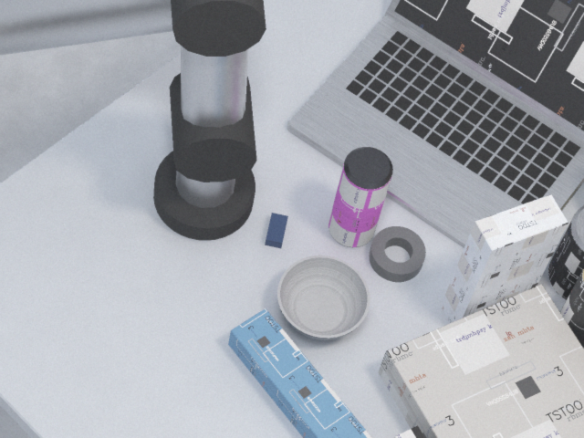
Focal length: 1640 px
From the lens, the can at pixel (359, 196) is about 1.7 m away.
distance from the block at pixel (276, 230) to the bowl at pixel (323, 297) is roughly 0.1 m
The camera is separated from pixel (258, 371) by 1.7 m.
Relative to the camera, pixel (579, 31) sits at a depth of 1.9 m.
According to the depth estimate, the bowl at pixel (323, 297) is 1.8 m from the camera.
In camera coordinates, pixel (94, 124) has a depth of 1.9 m.
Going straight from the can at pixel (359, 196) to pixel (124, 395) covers 0.3 m.
